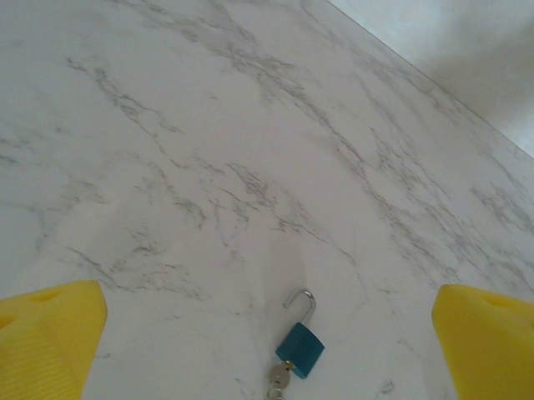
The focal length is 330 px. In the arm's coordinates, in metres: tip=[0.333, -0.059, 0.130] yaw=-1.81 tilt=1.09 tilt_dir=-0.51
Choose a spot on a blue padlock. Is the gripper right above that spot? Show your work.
Blue padlock: at (301, 347)
Where the gripper would land: (177, 338)
Gap right in the image ≈ 0.078 m
Gap up in the image ≈ -0.002 m
Image right, in the arm's axes = (cos(yaw), sin(yaw)) = (cos(-1.81), sin(-1.81)) = (-0.237, -0.972)
Image up, in the arm's axes = (-sin(yaw), cos(yaw)) = (0.972, -0.237)
Move = gap right * image right + gap up * image up = 0.078 * (-0.237, -0.972) + (-0.002) * (0.972, -0.237) = (-0.020, -0.075) m
New position = tip + move = (0.333, -0.059) + (-0.020, -0.075) = (0.313, -0.134) m
Distance to move = sqrt((-0.020)^2 + (-0.075)^2) = 0.078 m
Lined up (within 0.02 m)? 0.078 >= 0.02, so no
